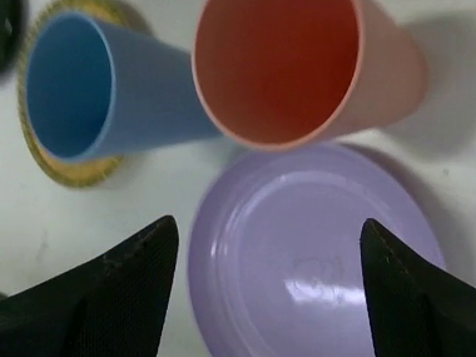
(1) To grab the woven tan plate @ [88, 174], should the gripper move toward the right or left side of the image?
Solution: Left.
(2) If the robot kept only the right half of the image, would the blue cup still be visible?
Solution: No.
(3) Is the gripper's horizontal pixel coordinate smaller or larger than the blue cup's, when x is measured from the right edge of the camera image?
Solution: Smaller.
